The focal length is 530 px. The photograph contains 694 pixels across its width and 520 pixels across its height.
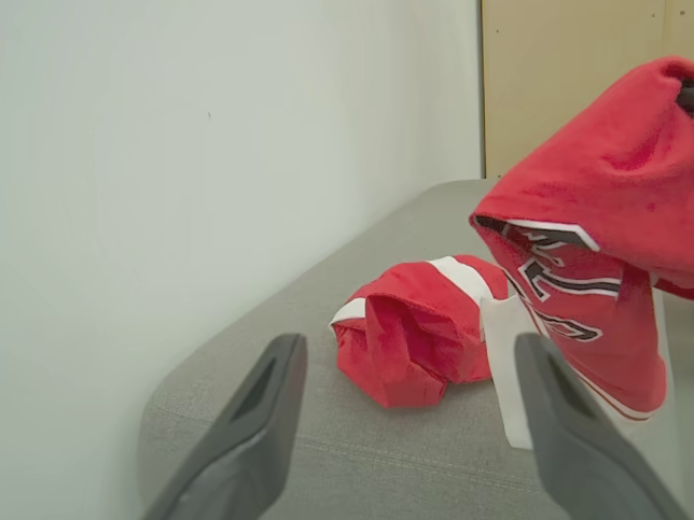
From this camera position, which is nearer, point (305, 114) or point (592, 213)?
point (592, 213)

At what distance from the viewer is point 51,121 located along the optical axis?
0.533 m

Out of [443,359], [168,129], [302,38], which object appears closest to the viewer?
[443,359]

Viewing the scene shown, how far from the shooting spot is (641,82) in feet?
0.713

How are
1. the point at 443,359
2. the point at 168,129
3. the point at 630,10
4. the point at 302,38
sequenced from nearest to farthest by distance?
the point at 443,359 < the point at 168,129 < the point at 302,38 < the point at 630,10

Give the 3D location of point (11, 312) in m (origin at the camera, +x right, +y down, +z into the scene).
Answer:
(-0.309, 0.050, 0.524)

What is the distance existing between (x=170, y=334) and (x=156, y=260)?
0.099 m

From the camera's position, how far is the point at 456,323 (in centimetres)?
40.2

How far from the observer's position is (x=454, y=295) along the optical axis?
1.375ft

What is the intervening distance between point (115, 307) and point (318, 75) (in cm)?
51.2

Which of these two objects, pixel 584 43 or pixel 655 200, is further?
pixel 584 43

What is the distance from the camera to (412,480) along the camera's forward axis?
16.89 inches

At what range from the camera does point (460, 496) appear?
0.410 m

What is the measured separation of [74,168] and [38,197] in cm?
4.7

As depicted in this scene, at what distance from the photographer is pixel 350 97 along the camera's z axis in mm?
1022

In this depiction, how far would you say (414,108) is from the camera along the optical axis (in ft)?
4.210

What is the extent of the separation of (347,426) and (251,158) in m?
0.455

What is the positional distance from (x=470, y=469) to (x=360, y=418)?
4.27 inches

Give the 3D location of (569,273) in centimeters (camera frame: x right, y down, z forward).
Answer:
(9.5, 0.6, 21.5)

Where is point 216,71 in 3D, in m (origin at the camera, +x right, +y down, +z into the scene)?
(-0.164, -0.239, 0.703)

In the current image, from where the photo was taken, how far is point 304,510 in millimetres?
464

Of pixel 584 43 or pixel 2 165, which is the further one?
pixel 584 43

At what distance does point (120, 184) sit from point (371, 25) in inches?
26.00
